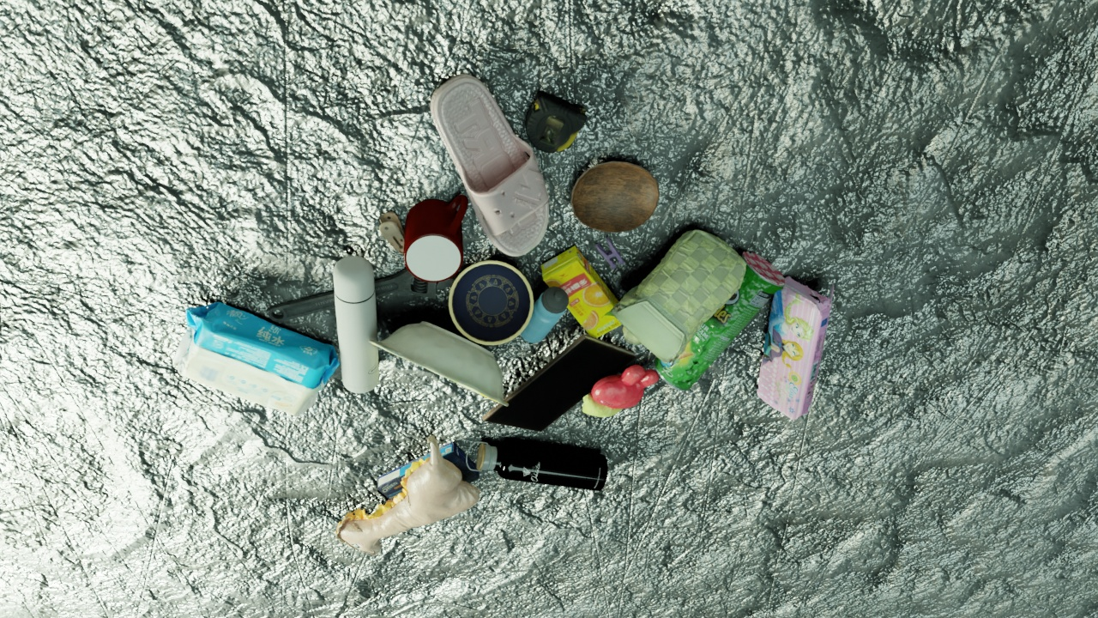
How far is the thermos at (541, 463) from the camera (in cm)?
128.6
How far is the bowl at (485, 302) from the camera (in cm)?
106.8
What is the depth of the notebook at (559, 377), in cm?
118.4
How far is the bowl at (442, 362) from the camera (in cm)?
108.1
